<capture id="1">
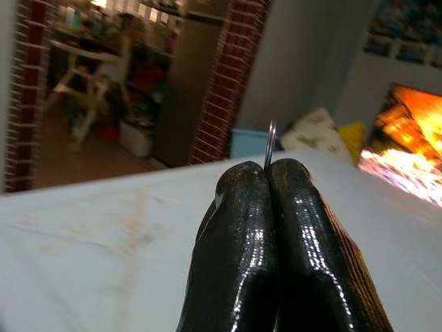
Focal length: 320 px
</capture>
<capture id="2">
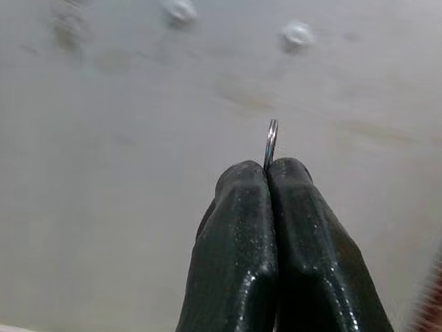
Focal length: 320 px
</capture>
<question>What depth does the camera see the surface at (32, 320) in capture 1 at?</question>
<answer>19.5 cm</answer>
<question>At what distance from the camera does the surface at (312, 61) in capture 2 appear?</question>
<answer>60.1 cm</answer>
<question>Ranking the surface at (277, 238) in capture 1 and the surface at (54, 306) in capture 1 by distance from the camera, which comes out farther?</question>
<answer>the surface at (54, 306) in capture 1</answer>
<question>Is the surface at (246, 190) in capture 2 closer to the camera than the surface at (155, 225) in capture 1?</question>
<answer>yes</answer>
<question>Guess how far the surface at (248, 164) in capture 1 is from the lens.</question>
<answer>9.2 cm</answer>
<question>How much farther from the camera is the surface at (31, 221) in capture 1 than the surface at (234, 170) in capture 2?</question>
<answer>17.9 cm</answer>
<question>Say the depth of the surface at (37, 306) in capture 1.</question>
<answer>20.3 cm</answer>
